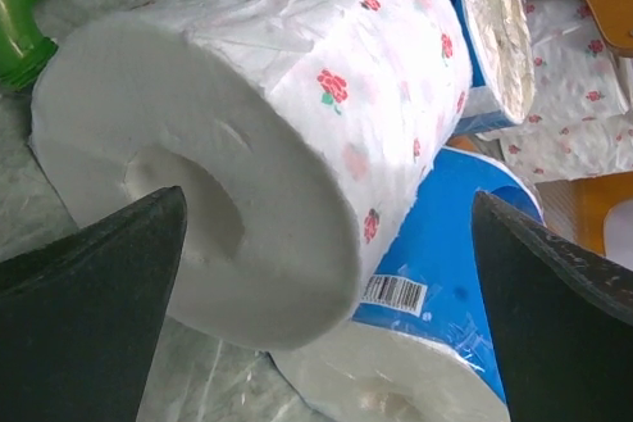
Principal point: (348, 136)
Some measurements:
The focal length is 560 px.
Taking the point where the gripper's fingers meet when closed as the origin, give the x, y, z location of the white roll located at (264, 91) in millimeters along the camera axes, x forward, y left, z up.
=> [-25, 13, 28]
